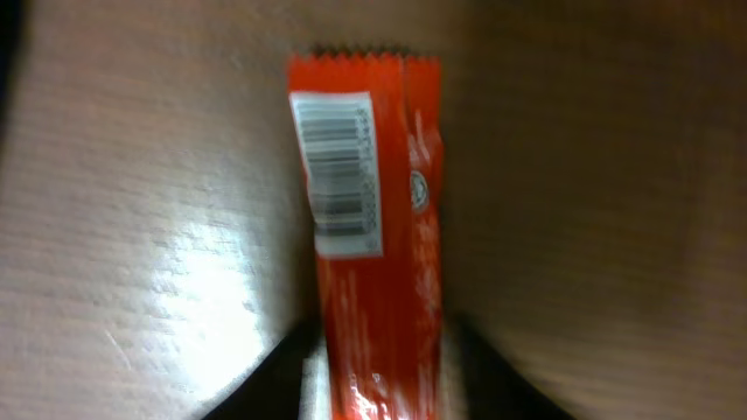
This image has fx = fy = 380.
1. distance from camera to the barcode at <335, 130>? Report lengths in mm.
80 mm.
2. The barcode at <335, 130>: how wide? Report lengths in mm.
15 mm.
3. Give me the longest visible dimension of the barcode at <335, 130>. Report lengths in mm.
35 mm.
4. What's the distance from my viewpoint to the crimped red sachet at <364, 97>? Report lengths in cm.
7.9 cm.
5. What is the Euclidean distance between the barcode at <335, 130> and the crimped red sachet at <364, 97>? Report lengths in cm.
0.9 cm.
